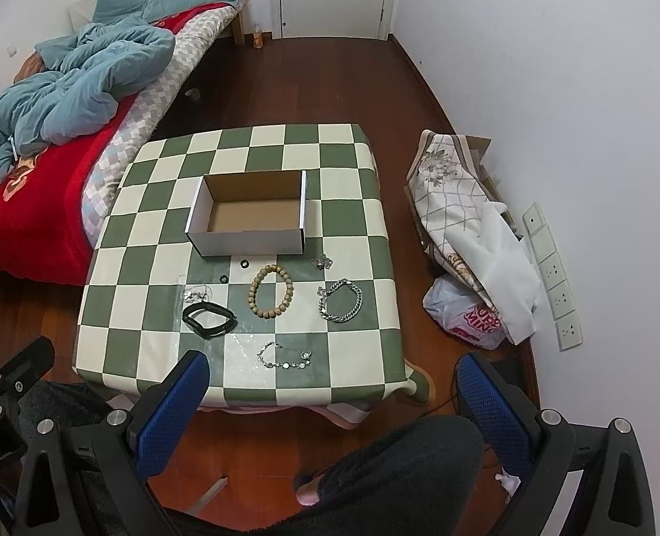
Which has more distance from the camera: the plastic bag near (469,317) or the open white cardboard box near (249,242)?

the plastic bag

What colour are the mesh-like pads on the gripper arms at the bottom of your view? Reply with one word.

Blue

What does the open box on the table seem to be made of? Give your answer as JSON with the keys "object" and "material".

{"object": "open box", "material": "cardboard"}

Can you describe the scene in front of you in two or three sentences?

I see a small table with a checked cover, holding an open box and several pieces of jewellery such as bracelets. A bed with rumpled bedding is at the upper left, and bags and folded fabric sit on the floor by the wall on the right. Someone's legs in dark trousers are visible at the bottom, between the two gripper arms.

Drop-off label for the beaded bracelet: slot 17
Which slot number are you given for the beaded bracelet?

The beaded bracelet should go in slot 17.

